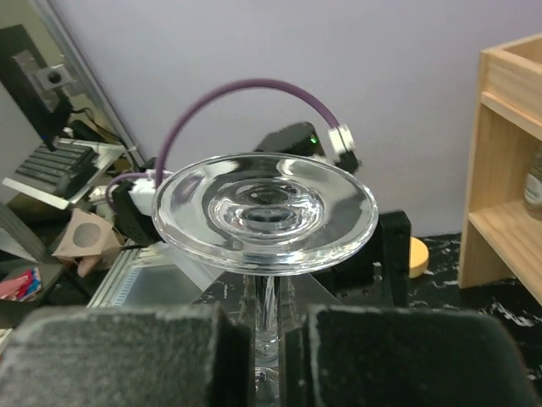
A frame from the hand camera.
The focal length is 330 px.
the spot at x=11, y=294 depth value:
170.5 cm
the spot at x=251, y=242 distance from lens:
9.6 cm
the spot at x=19, y=309 ↔ the spot at x=11, y=294 distance:
12.8 cm
distance from camera to the spot at x=270, y=46:
63.7 cm
distance from camera to the spot at x=33, y=109:
61.4 cm
farthest of the spot at x=290, y=25 and the spot at x=100, y=71:
the spot at x=100, y=71
the spot at x=19, y=309 depth:
163.8 cm
